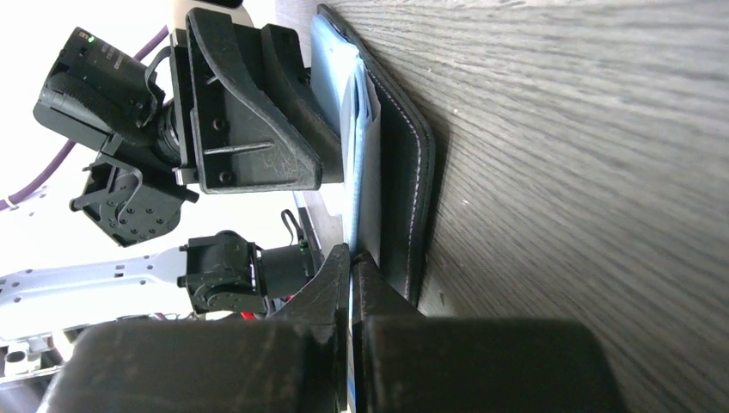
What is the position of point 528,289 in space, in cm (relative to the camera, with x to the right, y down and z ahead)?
(3.5, 1.6, 7.8)

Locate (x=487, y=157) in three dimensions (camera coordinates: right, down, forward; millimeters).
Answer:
(29, -12, 85)

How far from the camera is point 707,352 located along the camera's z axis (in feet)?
0.149

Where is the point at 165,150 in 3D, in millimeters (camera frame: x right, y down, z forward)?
(-147, -46, 280)

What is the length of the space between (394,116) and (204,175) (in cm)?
12.6

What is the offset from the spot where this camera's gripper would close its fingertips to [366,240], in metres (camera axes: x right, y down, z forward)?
(0.005, -0.007, -0.015)

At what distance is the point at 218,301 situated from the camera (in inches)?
15.71

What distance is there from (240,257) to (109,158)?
18.3cm

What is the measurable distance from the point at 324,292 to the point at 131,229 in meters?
0.280

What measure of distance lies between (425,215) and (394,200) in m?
0.017

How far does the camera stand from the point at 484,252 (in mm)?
92

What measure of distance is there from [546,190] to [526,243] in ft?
0.043

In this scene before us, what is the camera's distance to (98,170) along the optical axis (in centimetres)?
30.5

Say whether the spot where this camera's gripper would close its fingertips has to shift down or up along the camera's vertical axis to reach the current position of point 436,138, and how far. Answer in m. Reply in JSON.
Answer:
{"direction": "up", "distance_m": 0.039}

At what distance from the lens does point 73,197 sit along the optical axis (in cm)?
29.6

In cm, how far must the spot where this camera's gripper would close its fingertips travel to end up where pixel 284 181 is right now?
5.7

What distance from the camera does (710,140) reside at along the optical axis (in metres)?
0.042

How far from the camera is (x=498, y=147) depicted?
80 mm

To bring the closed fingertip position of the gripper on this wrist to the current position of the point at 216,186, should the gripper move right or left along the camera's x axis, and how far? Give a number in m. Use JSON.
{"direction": "left", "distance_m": 0.076}

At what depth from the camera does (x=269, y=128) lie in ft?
0.604

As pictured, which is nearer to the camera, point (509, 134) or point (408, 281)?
point (509, 134)

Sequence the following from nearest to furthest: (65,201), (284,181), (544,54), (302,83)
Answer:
1. (544,54)
2. (284,181)
3. (302,83)
4. (65,201)

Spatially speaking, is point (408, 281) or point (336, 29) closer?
point (408, 281)

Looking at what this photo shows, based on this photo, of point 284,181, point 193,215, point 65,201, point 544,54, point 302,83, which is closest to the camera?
point 544,54

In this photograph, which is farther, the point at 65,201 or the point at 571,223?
the point at 65,201

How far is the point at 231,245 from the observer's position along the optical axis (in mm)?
431
